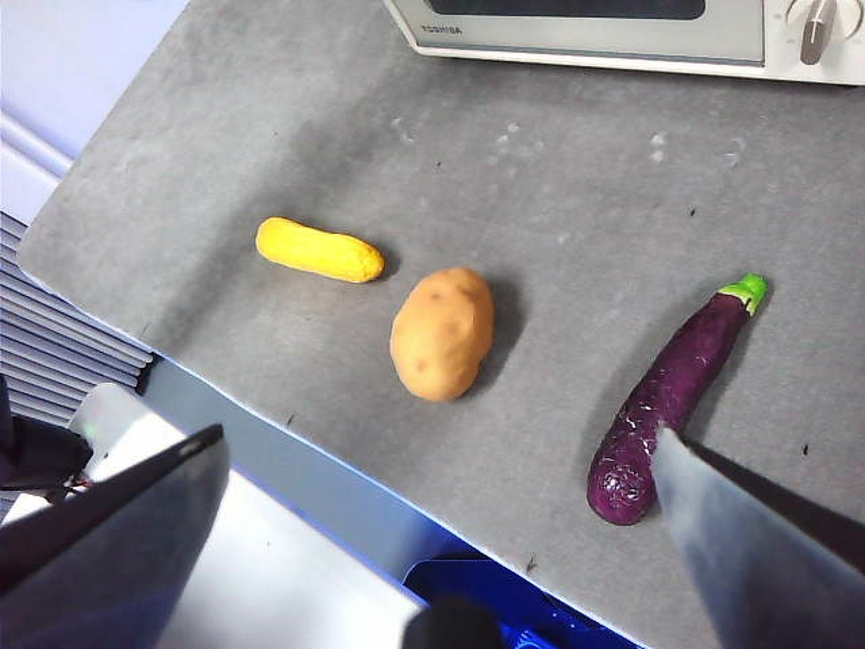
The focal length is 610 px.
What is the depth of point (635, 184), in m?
0.431
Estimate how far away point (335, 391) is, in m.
0.471
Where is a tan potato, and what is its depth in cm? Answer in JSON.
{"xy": [441, 334], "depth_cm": 38.4}
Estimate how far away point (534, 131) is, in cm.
49.0
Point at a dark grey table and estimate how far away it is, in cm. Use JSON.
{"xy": [270, 121], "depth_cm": 65.3}
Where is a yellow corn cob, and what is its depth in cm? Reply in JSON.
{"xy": [320, 249], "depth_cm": 49.1}
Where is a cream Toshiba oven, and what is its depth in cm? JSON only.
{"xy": [610, 29], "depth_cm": 41.7}
